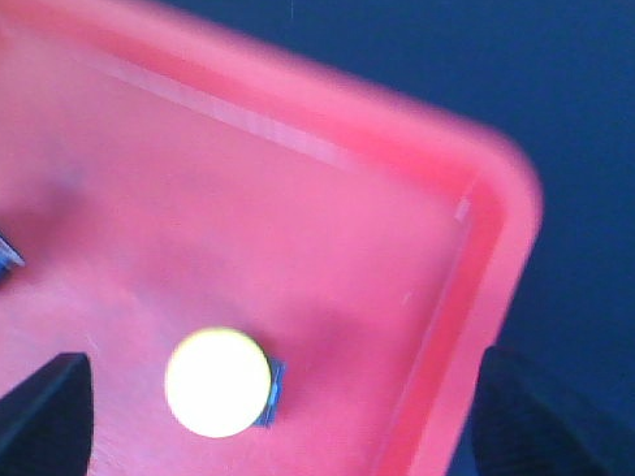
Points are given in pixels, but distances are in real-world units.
How far are the spot at (398, 442) and the spot at (133, 128) from each other? Answer in a sentence.
The actual distance between the spot at (398, 442) and the spot at (133, 128) is close to 206 mm.

which of the spot at (398, 442) and the spot at (601, 7) does the camera see from farther away
Answer in a sentence.
As for the spot at (398, 442) and the spot at (601, 7), the farther away is the spot at (601, 7).

how far away is the spot at (133, 128) from the camera in this shot
Answer in a sentence.
The camera is separated from the spot at (133, 128) by 339 mm.

How far from the camera would you say the spot at (621, 311) is? Answer in a sentence.
In this image, the depth of the spot at (621, 311) is roughly 313 mm.

Is distance camera to the spot at (596, 343) smaller than 100 mm? True or false?
False.

For this image, determine the depth of the spot at (109, 416). Answer in a sentence.
The spot at (109, 416) has a depth from the camera of 304 mm.

